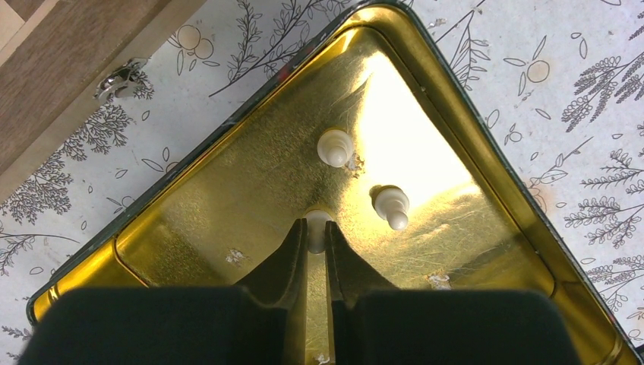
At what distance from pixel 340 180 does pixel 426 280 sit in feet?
0.23

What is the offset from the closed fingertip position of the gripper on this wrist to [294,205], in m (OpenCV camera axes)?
(-0.012, -0.009, 0.008)

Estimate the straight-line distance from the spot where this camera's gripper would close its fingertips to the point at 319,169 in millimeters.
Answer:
26

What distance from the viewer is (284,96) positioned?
141mm

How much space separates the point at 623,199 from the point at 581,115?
0.05 meters

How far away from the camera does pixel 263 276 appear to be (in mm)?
83

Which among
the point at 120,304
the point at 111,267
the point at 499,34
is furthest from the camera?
the point at 111,267

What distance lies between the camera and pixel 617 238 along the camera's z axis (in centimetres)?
16.1

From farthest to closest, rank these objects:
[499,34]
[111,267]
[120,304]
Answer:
1. [111,267]
2. [499,34]
3. [120,304]

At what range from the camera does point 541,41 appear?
0.442 ft

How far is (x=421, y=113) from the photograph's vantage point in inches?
5.59

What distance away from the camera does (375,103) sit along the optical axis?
0.14 metres

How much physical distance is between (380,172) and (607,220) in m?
0.12

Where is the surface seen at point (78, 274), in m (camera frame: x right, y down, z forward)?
(-0.102, 0.037, 0.134)

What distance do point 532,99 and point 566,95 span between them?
0.01 meters

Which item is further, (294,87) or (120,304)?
(294,87)

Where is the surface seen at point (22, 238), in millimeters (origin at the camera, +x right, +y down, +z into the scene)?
(-161, 28, 172)

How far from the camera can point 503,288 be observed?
6.64 inches

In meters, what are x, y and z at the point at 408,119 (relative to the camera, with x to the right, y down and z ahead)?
(0.037, -0.029, 0.143)

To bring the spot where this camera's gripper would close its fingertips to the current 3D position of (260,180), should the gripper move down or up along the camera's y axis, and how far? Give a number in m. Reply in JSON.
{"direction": "up", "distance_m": 0.021}

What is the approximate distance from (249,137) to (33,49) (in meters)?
0.08

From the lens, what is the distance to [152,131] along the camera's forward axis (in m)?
0.15

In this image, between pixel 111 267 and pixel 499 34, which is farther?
pixel 111 267

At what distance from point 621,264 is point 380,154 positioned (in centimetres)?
13.9

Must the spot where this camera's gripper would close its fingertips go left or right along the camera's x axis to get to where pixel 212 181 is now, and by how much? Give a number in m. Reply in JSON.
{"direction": "left", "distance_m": 0.051}

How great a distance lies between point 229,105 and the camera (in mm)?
147

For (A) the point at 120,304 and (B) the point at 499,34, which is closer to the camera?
(A) the point at 120,304
